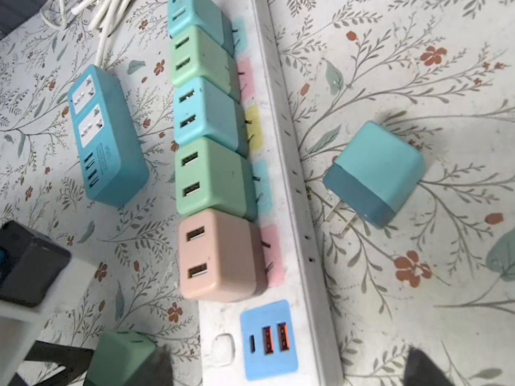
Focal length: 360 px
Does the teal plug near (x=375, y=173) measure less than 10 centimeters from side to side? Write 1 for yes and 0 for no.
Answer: 1
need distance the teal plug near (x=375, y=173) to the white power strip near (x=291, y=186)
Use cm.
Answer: 5.4
